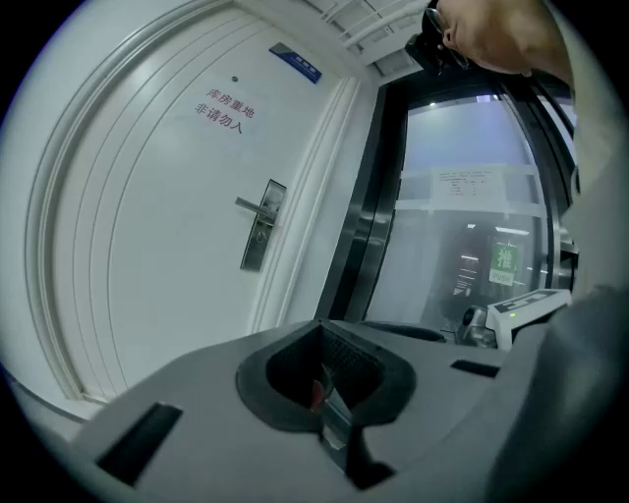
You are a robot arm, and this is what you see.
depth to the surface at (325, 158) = 56cm
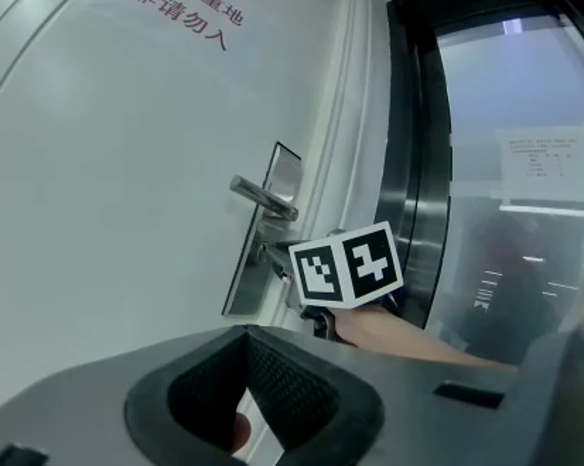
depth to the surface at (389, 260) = 20cm
